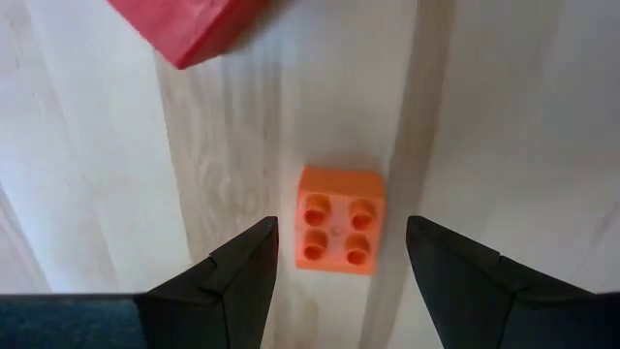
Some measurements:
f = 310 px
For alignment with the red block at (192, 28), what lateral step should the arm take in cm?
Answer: left by 4.0 centimetres
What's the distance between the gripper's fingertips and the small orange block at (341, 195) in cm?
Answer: 1.3 centimetres
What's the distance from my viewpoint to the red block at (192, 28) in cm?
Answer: 7.7 centimetres
